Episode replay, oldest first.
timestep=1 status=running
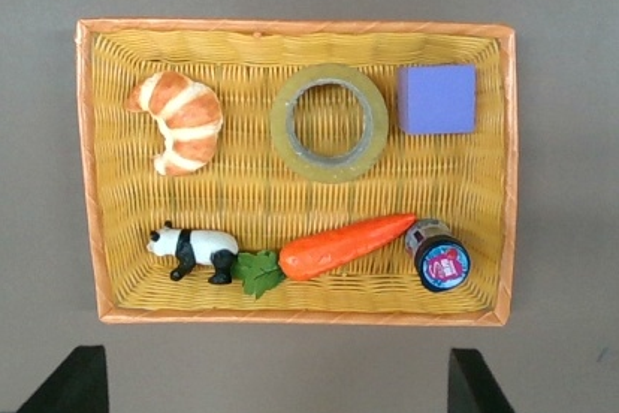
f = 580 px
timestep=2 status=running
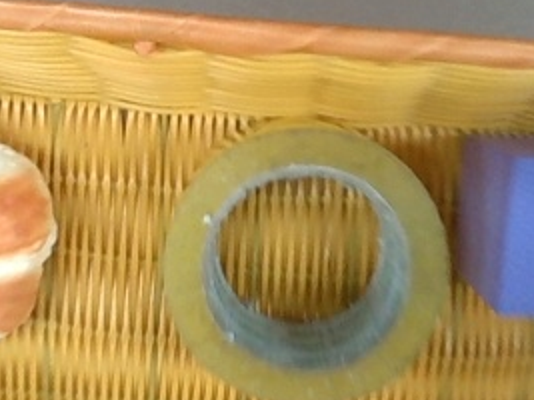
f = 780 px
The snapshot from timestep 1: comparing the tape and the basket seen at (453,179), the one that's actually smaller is the tape.
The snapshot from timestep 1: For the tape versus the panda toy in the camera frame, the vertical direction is up.
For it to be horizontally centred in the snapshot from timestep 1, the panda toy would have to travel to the right.
